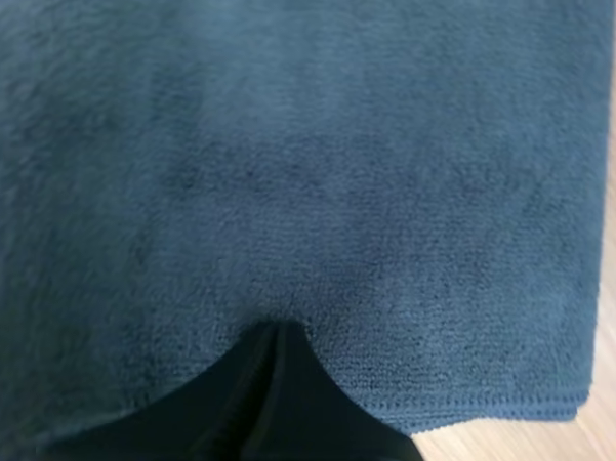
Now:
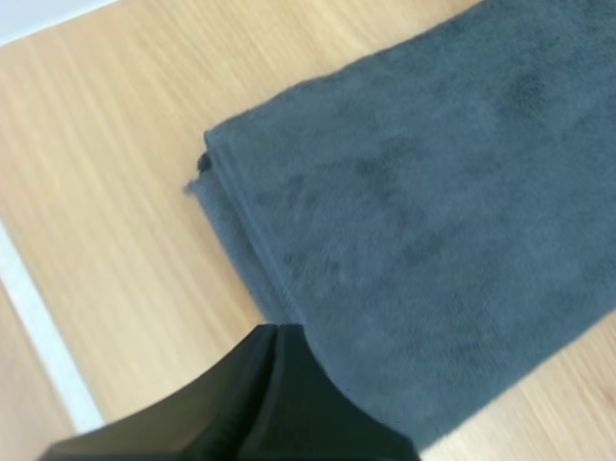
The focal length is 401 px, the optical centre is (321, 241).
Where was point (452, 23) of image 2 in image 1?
out of view
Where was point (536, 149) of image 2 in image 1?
out of view
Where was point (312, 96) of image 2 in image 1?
out of view
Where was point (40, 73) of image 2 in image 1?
out of view
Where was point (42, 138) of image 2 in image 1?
out of view
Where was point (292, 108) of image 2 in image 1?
out of view
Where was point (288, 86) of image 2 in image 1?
out of view
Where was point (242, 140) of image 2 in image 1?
out of view
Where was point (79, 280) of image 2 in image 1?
out of view
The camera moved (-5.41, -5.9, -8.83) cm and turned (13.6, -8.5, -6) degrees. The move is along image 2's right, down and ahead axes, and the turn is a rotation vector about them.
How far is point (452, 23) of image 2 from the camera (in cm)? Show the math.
Same point in image 1: out of view, so can't triangulate
Depth ≈ 24.0 cm
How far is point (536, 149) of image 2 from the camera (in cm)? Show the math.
Same point in image 1: out of view, so can't triangulate
Depth ≈ 23.6 cm
